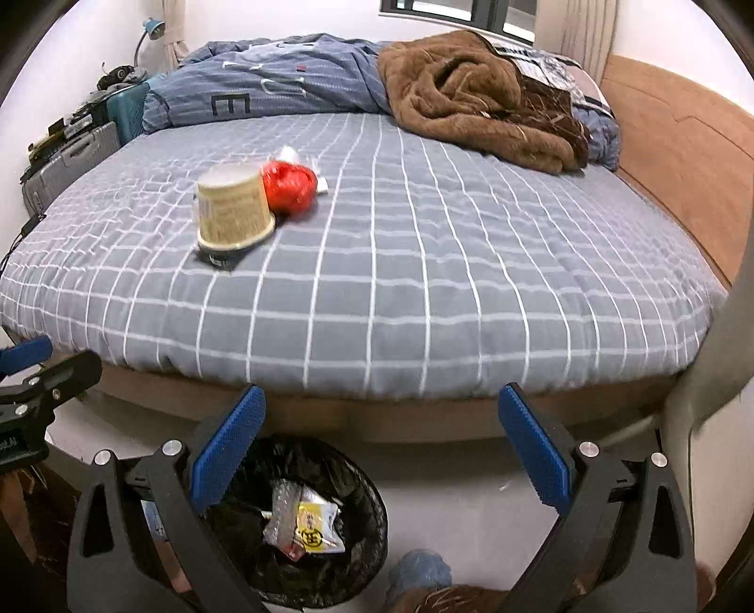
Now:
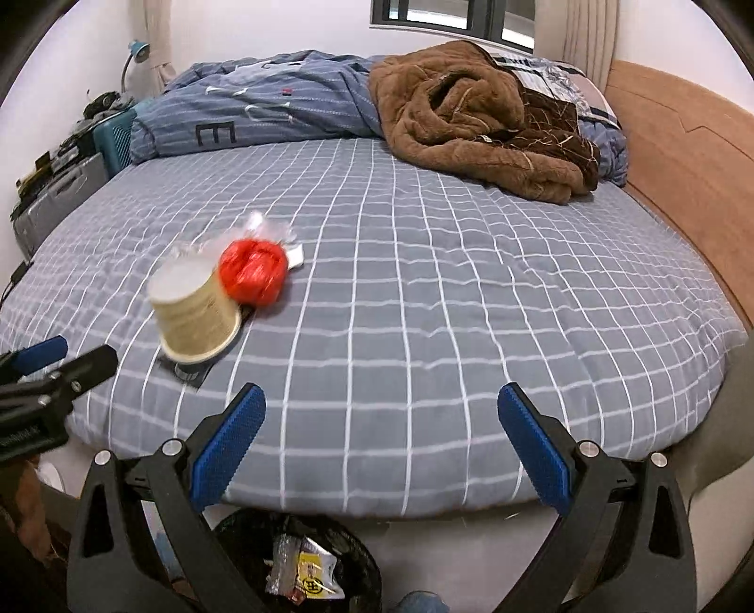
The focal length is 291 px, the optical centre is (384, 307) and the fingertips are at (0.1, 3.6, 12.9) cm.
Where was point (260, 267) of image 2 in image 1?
[296, 180]
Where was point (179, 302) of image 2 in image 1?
[226, 189]
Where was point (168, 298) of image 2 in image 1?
[216, 184]
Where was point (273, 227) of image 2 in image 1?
[302, 161]
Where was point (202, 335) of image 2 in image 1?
[243, 223]
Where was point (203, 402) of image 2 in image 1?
[237, 282]
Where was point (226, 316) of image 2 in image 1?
[265, 213]
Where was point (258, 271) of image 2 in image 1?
[295, 181]
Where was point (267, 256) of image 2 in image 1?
[301, 173]
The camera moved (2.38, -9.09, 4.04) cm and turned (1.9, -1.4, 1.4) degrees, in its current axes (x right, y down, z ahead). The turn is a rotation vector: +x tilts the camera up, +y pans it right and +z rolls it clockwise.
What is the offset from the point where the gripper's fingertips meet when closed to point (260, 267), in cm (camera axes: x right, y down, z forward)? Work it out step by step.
Match in image 1: (296, 180)
Lens distortion: too large to triangulate
Depth ≈ 25.1 cm
Right of the camera ≈ -11.5 cm
Down from the camera ≈ -3.7 cm
From the fingertips = (right, down, depth) − fingertips = (-11.5, -3.7, 25.1) − (0.1, 3.6, 12.9) = (-11.6, -7.3, 12.2) cm
Between the fingers? no
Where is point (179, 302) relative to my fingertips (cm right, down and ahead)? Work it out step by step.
Match in image 1: (226, 189)
Lens distortion: too large to triangulate
Depth ≈ 18.0 cm
Right of the camera ≈ -15.5 cm
Down from the camera ≈ -0.3 cm
From the fingertips = (right, down, depth) − fingertips = (-15.5, -0.3, 18.0) − (0.1, 3.6, 12.9) = (-15.6, -3.9, 5.1) cm
Between the fingers? no
